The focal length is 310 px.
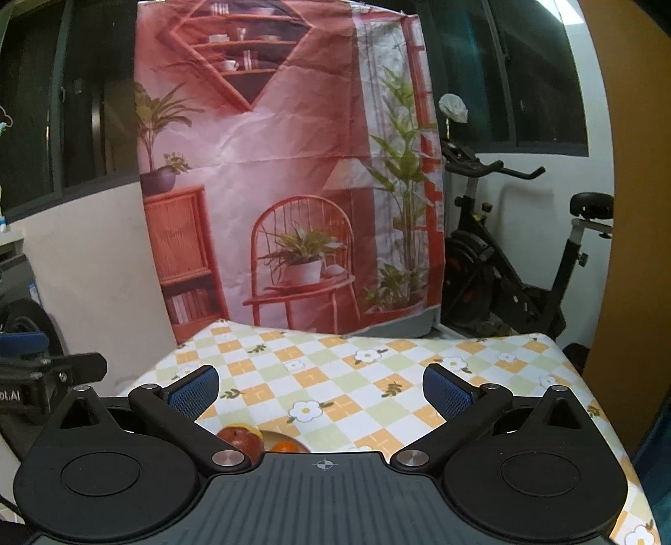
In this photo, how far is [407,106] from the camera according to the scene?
45.09 inches

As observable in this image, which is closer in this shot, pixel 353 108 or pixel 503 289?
pixel 353 108

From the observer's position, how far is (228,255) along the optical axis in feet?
3.397

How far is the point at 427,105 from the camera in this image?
46.31 inches

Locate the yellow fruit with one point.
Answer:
[255, 430]

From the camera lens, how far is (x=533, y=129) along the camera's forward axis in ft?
3.878

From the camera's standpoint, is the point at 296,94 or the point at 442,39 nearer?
the point at 296,94

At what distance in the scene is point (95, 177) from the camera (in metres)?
1.097

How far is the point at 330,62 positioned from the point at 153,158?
29.11 inches

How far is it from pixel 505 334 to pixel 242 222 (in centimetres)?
135.0

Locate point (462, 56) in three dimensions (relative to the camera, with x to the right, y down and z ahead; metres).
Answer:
(0.914, -1.532, 1.439)

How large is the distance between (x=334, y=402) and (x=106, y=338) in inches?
46.97

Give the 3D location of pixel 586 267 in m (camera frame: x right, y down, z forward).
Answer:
(1.188, -0.116, 1.023)

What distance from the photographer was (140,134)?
0.791 meters

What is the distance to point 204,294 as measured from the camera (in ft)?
3.383

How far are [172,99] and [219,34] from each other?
30.5 centimetres

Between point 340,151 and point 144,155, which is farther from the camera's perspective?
point 340,151

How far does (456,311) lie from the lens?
1536 mm

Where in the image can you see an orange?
[287, 446]
